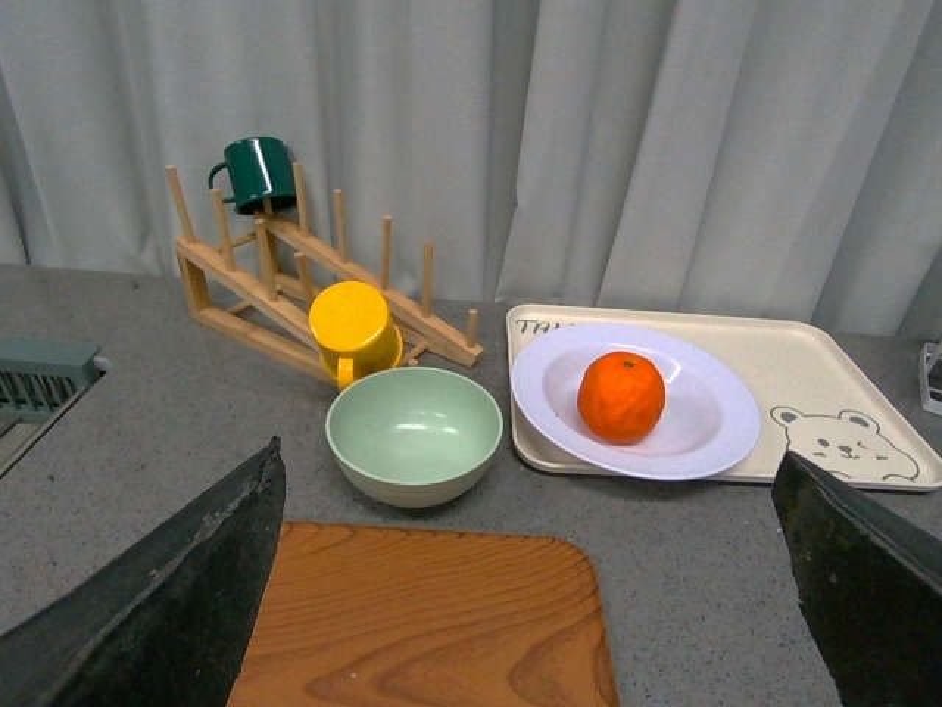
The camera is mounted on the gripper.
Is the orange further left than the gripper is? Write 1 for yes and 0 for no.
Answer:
0
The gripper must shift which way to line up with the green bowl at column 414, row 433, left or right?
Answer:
left
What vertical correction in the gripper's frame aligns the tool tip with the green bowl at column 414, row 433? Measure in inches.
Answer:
down: 9.5 inches
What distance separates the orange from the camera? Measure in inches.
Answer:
approximately 19.4 inches
